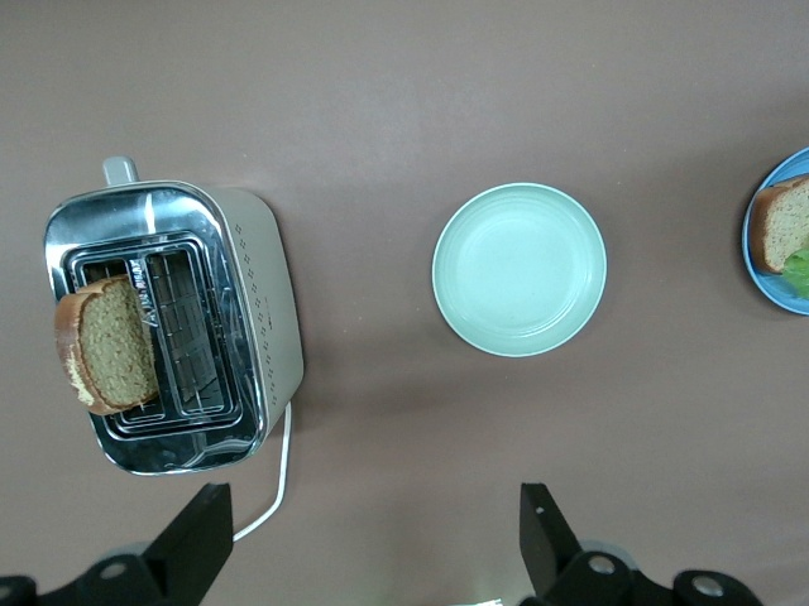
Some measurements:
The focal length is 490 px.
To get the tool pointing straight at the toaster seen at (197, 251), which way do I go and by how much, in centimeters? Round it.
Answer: left 16; up 9
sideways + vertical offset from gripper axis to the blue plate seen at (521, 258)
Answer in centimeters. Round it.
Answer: right 14; up 8
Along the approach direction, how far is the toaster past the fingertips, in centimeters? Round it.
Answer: 24
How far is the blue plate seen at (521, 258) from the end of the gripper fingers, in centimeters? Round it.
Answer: 45
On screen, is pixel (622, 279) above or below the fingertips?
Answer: above
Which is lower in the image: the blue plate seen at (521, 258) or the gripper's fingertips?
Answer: the gripper's fingertips
